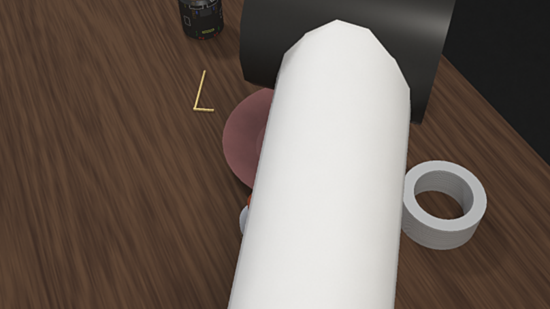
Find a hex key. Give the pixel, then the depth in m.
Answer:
(199, 95), 0.909 m

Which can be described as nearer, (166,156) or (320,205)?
(320,205)

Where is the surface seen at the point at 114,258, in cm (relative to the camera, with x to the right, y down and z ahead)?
(-20.5, 13.3, 74.1)

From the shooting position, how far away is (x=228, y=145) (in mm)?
826

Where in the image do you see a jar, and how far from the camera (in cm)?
[200, 9], 93.6 cm

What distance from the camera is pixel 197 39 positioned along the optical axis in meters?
0.985

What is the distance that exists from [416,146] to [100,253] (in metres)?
0.465

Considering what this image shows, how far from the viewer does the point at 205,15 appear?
94.7cm

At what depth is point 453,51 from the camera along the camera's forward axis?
2148 millimetres

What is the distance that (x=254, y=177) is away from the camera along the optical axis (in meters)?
0.797

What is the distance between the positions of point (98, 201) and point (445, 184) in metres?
0.474

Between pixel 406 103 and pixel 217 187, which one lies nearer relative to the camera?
pixel 406 103

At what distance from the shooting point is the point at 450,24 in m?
2.240

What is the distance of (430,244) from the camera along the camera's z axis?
28.99 inches

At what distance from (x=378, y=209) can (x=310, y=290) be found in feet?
0.157

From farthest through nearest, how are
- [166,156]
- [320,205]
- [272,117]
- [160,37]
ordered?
[160,37] > [166,156] > [272,117] > [320,205]

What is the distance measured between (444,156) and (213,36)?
43.4 centimetres

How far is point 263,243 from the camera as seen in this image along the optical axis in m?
0.245

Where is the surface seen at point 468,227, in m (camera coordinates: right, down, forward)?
(0.238, 0.090, 0.707)
